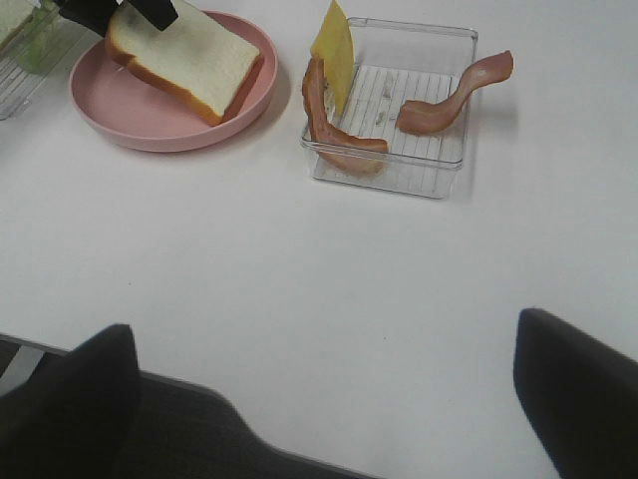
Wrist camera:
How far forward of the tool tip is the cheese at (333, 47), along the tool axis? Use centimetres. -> 37 cm.
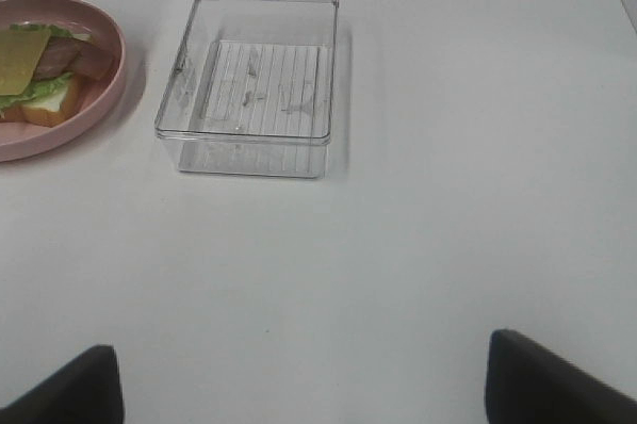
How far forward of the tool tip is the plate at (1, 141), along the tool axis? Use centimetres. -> 34 cm.
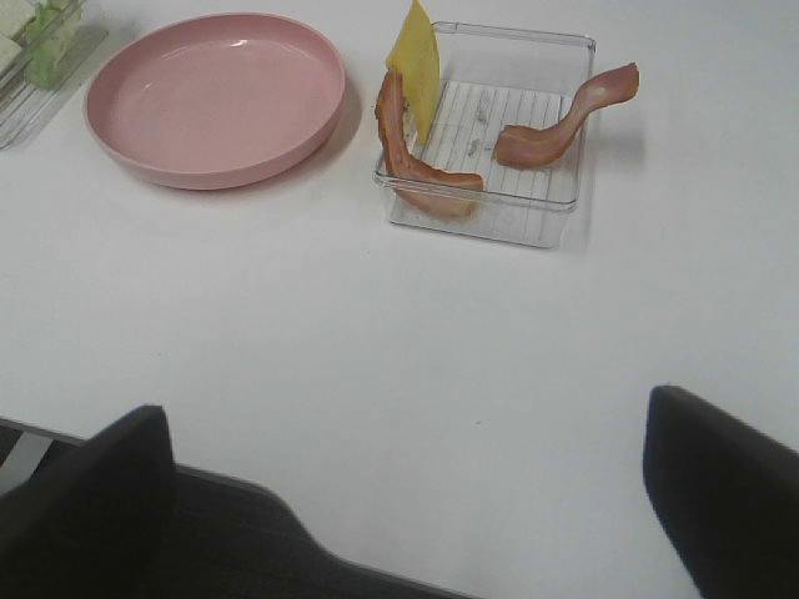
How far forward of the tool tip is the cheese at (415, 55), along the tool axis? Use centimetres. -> 38 cm.
